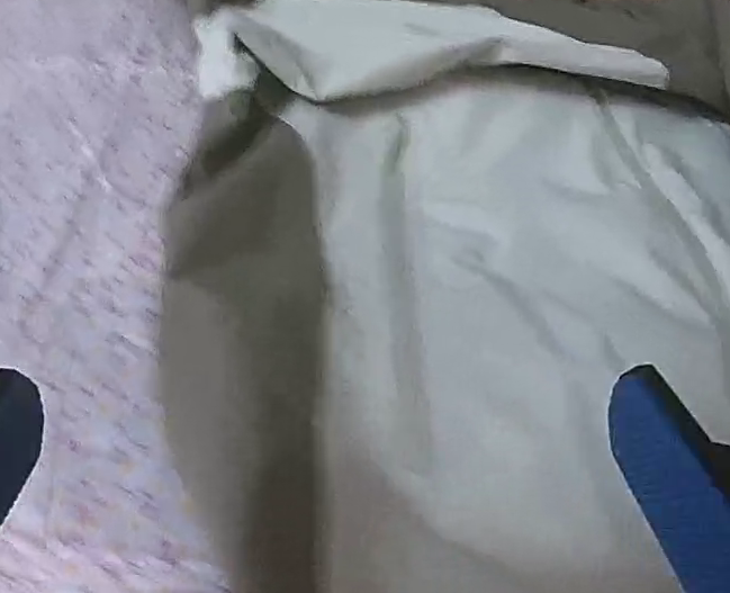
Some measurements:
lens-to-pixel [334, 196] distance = 13 inches.
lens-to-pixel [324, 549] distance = 7 inches.
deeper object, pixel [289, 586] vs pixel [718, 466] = Pixel [289, 586].
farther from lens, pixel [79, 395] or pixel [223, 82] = Pixel [223, 82].
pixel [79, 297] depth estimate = 11 inches.
